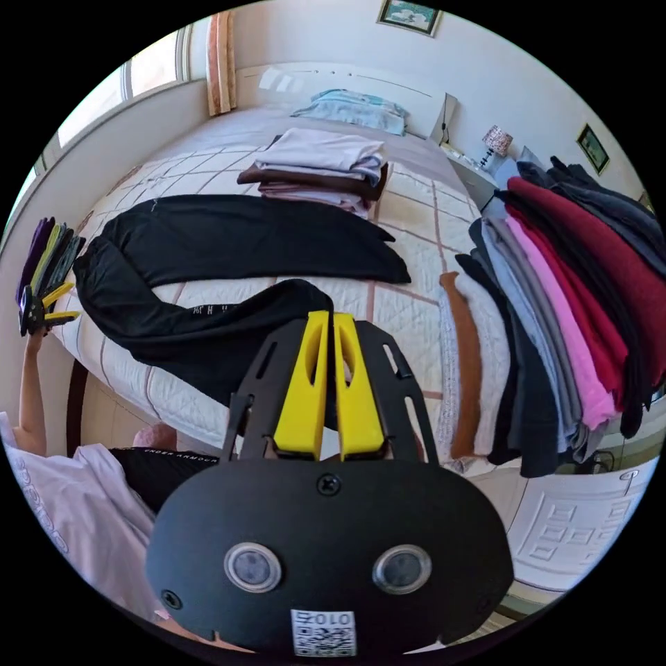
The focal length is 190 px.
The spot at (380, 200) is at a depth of 46.5 cm.
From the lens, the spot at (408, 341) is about 33.2 cm away.
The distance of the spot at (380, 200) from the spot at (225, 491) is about 64.1 cm.
